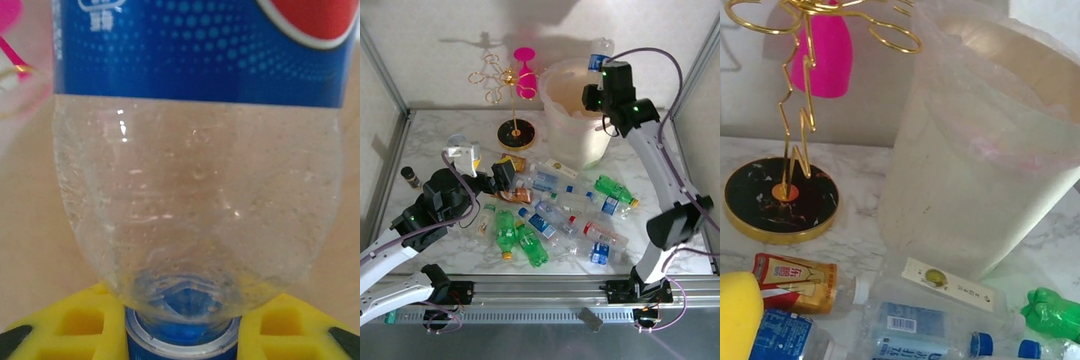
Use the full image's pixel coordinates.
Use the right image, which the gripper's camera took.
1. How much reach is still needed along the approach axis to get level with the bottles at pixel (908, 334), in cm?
18.3 cm.
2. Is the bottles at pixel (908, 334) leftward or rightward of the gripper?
Left.
